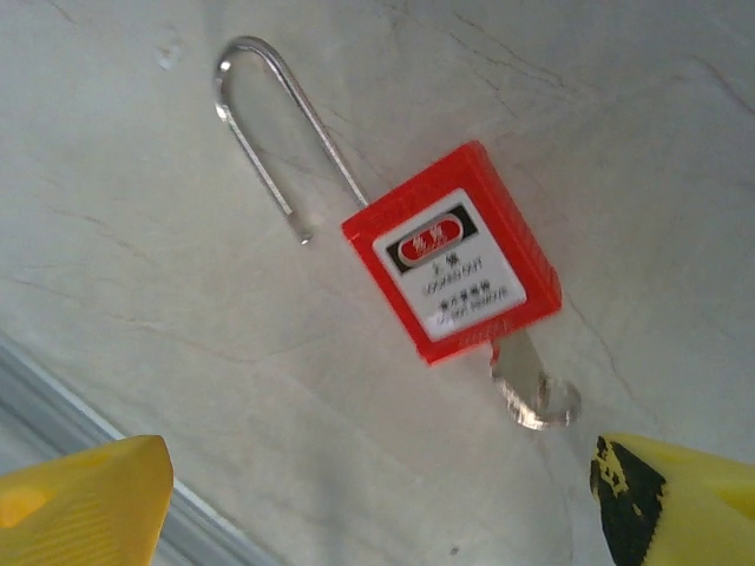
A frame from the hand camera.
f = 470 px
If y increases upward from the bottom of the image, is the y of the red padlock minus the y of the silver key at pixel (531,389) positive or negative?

positive

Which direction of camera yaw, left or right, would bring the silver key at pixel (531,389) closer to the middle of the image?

right

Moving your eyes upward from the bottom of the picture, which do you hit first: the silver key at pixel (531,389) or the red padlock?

the silver key

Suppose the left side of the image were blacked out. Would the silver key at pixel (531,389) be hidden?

no

